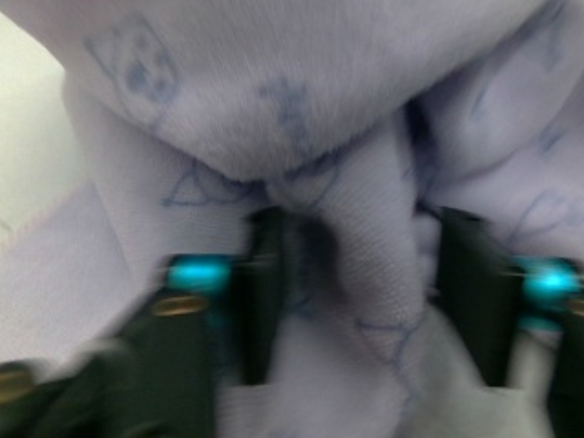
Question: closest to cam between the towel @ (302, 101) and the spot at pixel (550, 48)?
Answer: The towel @ (302, 101), by the look of it.

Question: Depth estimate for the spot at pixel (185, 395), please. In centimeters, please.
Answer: Depth: 5.2 centimeters.

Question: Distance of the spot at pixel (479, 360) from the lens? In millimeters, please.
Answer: I'd estimate 78 millimeters.

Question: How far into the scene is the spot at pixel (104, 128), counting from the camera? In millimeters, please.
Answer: That's 111 millimeters.

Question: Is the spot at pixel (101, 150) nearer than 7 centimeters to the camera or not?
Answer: No.

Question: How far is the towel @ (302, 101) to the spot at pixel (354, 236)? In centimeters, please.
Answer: I'd say 3.2 centimeters.

